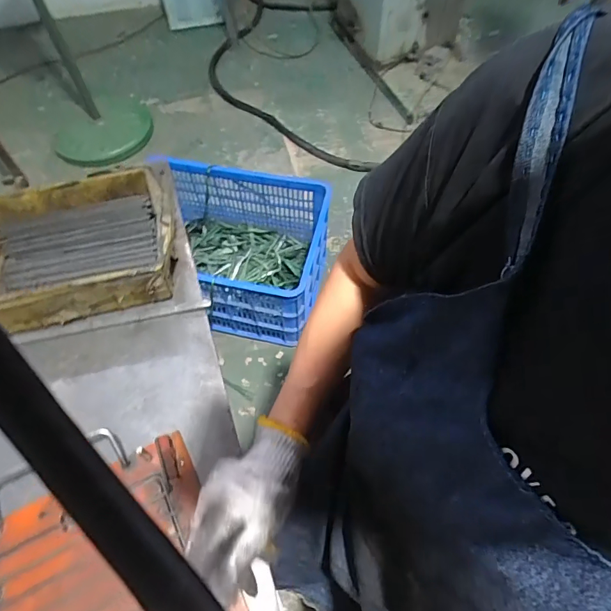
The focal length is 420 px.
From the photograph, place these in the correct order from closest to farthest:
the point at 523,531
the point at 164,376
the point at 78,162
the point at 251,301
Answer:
1. the point at 523,531
2. the point at 164,376
3. the point at 251,301
4. the point at 78,162

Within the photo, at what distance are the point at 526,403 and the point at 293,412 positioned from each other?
21.3cm

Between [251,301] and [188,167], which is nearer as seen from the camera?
[251,301]

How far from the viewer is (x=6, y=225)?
544 mm

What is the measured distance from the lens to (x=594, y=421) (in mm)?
203

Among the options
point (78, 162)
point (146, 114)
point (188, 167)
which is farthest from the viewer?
point (146, 114)

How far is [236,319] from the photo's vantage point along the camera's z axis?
119.6 centimetres

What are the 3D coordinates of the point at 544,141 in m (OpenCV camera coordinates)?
(0.112, -0.077, 0.200)

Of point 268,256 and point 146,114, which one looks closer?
point 268,256

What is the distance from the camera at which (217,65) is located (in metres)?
1.87

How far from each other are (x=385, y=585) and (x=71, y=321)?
18.21 inches

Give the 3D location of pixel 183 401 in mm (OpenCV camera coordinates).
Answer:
(-139, 109, 475)

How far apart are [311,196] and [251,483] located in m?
1.01

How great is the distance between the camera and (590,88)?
19.1cm

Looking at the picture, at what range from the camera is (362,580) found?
470mm

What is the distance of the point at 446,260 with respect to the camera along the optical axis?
25.7 centimetres

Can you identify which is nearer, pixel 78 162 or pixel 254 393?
pixel 254 393

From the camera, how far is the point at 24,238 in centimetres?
55.0

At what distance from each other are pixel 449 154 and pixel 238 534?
312 mm

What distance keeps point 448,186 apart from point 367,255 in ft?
0.40

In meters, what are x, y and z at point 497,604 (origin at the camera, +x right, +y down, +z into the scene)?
(0.112, 0.175, 0.251)

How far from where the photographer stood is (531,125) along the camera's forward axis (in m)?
0.20

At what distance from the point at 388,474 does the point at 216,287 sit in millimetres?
817
